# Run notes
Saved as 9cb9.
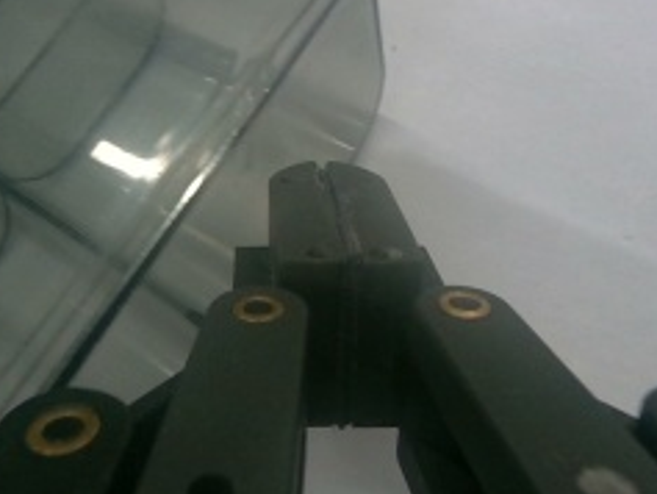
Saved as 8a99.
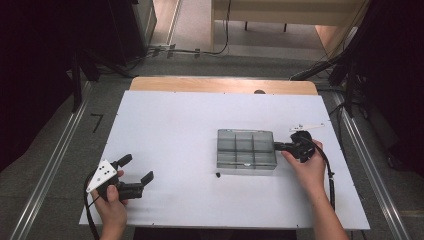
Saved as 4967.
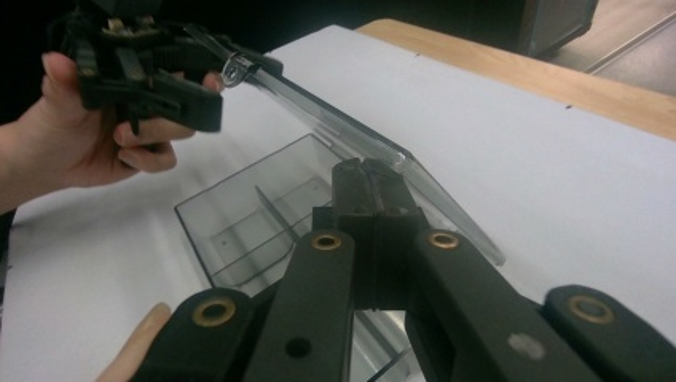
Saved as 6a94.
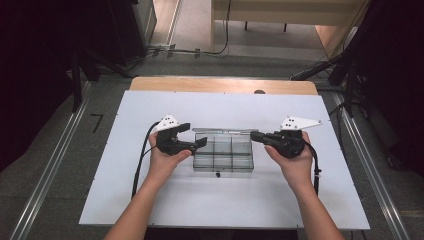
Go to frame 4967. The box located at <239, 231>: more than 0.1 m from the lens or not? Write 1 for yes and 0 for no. 1
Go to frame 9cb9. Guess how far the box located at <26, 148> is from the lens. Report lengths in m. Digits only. 0.146
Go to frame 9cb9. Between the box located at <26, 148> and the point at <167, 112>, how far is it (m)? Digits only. 0.039
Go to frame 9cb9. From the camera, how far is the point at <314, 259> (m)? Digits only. 0.079
